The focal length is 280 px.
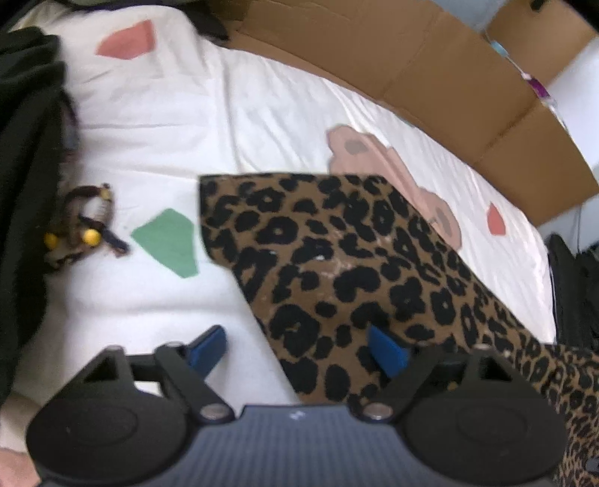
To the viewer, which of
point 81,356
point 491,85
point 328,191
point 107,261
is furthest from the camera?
point 491,85

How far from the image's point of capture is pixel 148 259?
0.528 feet

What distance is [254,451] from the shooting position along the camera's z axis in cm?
4.7

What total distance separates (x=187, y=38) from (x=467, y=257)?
1.398ft

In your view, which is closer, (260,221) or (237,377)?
(237,377)

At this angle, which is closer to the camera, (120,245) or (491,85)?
(120,245)

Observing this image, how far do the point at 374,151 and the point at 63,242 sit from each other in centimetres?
31.5

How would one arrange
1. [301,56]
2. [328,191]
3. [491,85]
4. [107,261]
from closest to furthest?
1. [107,261]
2. [328,191]
3. [491,85]
4. [301,56]

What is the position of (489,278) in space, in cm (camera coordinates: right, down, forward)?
(25.1, 2.2, 30.2)

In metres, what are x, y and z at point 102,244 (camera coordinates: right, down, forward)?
(-0.127, -0.011, 0.150)

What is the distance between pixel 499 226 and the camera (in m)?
0.373

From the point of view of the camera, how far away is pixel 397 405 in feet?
0.206

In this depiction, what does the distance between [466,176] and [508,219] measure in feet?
0.394

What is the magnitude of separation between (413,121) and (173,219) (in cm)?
44.3

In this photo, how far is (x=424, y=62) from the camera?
333 mm

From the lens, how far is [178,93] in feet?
0.707

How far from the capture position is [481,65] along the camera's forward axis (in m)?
0.288

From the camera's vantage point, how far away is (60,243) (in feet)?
0.433

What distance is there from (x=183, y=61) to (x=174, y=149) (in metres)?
0.128

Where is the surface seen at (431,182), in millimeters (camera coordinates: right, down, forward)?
(178, -104, 330)

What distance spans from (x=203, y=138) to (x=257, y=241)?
0.114m

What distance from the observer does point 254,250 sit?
0.564ft
